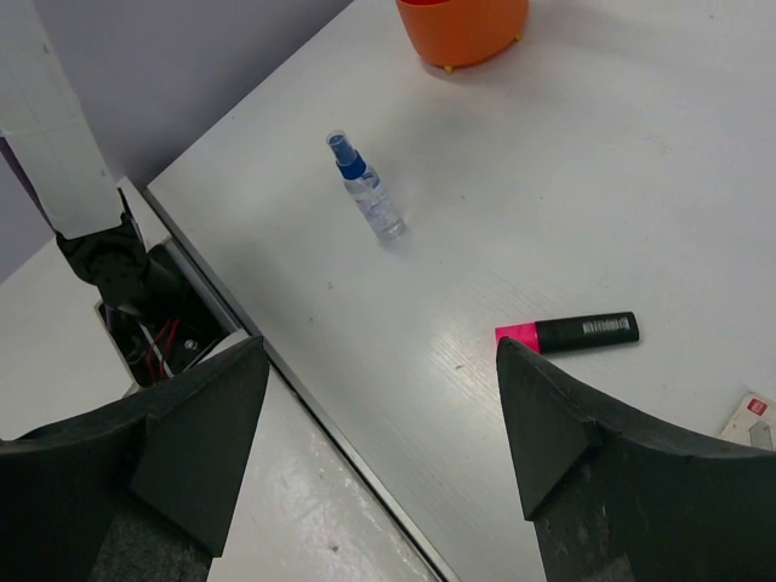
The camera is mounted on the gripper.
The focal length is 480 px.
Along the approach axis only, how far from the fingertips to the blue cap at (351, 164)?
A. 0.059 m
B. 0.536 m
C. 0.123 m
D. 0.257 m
D. 0.257 m
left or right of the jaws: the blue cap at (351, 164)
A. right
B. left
B. left
